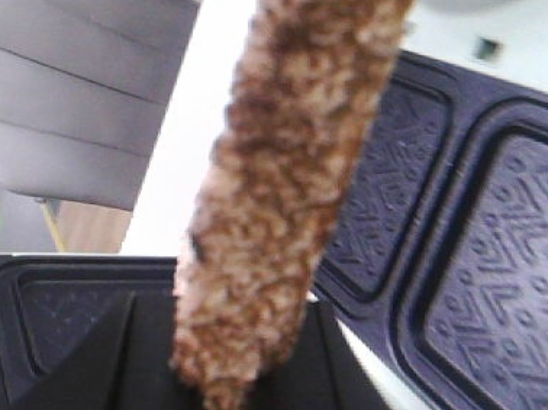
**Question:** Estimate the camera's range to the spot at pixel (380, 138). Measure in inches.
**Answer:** 15.0 inches.

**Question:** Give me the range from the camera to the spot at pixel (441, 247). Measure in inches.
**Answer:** 13.0 inches.

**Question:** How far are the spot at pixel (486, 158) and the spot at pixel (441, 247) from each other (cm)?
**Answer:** 4.4 centimeters.

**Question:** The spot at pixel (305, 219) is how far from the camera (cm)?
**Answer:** 8.3 centimeters.

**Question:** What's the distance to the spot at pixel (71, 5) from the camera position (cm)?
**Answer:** 134.1 centimeters.

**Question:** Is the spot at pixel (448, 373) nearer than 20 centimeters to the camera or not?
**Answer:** No.

